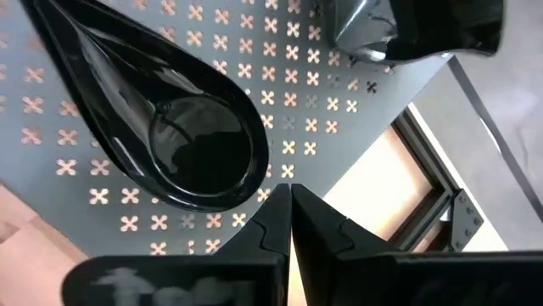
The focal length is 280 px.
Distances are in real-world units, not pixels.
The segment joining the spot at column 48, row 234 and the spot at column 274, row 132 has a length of 23.0 centimeters.
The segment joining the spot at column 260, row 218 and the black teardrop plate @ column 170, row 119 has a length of 6.2 centimeters.
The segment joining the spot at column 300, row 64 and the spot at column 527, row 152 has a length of 222.8 centimeters.
